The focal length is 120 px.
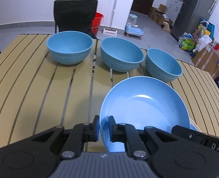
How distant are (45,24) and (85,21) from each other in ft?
3.66

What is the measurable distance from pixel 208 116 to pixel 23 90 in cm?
65.2

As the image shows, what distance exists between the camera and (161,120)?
191 mm

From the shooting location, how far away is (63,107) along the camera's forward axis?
284 mm

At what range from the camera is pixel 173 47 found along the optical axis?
6.776 feet

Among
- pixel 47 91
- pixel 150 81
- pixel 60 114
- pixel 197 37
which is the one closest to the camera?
pixel 150 81

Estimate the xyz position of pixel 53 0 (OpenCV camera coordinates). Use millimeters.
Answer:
(-773, -1244, 1265)

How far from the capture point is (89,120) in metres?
0.28

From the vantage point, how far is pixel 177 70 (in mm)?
414

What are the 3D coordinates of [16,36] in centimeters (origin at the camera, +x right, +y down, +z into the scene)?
(-136.8, -78.7, 130.7)

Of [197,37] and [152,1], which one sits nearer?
[197,37]

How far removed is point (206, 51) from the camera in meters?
1.53

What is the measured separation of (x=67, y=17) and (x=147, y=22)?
8.793 ft

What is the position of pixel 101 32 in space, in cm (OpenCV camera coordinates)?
(-10.6, -82.8, 168.1)

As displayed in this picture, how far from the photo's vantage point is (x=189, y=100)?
40.3 cm

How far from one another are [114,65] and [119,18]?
1.53 m

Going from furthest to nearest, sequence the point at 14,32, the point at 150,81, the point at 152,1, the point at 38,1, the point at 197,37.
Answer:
the point at 152,1
the point at 197,37
the point at 14,32
the point at 38,1
the point at 150,81

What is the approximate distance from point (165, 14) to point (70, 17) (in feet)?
12.17

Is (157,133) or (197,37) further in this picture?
(197,37)

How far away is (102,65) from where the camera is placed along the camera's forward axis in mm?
418

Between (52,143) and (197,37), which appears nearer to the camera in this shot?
(52,143)

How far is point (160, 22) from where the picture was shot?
292.0cm

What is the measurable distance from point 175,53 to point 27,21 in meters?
2.57
